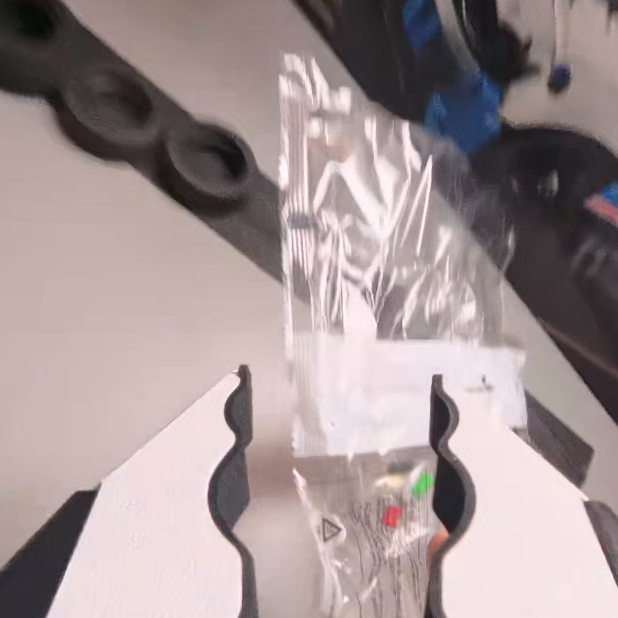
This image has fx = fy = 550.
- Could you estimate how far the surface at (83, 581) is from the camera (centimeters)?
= 7.2
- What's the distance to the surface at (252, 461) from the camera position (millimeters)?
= 234
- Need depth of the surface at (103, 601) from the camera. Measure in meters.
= 0.069
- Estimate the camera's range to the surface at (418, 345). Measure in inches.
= 10.7
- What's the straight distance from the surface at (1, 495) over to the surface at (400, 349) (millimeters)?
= 176
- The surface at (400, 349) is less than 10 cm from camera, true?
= No.
